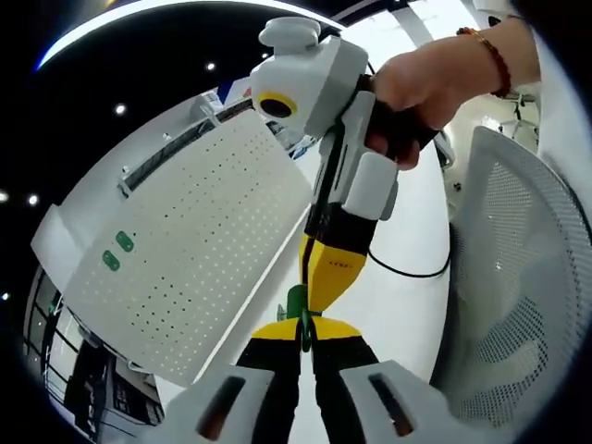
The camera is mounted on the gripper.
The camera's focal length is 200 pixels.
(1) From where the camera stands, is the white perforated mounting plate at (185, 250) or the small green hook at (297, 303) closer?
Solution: The small green hook.
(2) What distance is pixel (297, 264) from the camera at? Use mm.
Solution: 456 millimeters.
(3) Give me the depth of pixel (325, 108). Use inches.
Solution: 4.1 inches.
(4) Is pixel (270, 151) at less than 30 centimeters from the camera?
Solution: No.
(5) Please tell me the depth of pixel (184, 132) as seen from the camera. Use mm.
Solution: 2029 millimeters.
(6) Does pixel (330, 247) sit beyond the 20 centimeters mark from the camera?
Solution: No.
